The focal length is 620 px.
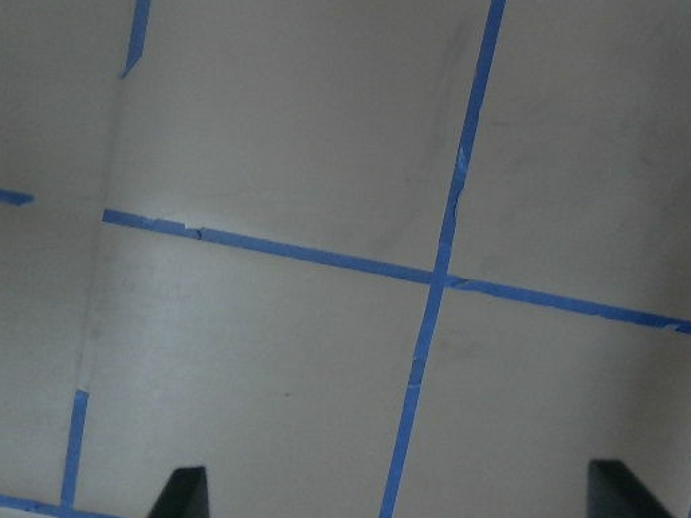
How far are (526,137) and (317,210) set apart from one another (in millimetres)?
159

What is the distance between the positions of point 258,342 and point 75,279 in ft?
0.467

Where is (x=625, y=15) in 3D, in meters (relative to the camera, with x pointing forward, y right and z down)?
(0.434, 0.197, -0.171)

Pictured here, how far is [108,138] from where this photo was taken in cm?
44.8

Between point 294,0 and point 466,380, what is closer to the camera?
point 294,0

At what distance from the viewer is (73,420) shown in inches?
18.85

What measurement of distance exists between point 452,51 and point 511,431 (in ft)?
0.939

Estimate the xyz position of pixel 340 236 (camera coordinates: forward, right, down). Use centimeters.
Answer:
(45.8, -0.4, -1.6)

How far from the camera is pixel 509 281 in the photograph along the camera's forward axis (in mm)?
462

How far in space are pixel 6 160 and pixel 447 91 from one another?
32.1 centimetres

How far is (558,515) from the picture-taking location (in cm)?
48.9

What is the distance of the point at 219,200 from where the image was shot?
0.454 m

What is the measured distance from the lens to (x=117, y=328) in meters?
0.468

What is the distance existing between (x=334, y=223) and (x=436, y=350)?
0.123 meters

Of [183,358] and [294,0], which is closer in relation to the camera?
[294,0]

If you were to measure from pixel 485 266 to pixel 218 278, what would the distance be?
0.197 meters

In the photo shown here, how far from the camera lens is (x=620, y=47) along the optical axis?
17.23 inches

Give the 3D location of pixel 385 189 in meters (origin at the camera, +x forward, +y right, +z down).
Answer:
(0.453, 0.029, -0.050)

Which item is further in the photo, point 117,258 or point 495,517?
point 495,517

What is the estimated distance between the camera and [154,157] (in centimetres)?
44.9

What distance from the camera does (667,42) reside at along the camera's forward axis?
17.20 inches
